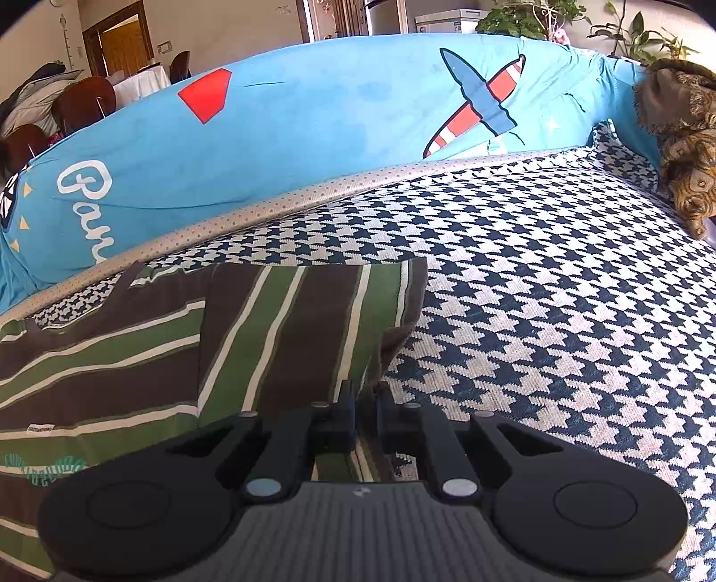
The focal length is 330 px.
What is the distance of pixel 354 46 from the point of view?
0.281 m

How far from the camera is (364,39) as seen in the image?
0.283 meters

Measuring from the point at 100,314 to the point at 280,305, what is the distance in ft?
0.586

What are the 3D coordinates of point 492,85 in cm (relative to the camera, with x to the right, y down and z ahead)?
(16.1, -27.6, 31.6)

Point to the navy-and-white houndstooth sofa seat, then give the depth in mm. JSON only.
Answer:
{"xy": [560, 314], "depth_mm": 186}

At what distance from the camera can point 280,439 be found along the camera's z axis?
7.5cm

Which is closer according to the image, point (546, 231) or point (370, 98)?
point (546, 231)

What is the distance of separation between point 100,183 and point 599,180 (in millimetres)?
594

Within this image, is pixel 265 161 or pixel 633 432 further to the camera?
pixel 265 161

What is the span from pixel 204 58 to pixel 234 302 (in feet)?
13.430

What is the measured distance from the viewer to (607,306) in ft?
0.599

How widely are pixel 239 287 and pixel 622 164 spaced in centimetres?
53.5

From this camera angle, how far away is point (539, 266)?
8.55 inches

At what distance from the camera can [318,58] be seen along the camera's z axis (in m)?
0.280

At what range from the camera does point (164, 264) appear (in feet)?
0.963

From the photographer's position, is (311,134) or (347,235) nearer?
(347,235)

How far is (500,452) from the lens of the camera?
6.5cm

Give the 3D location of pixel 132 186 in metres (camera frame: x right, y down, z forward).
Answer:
(-0.254, -0.139, 0.289)
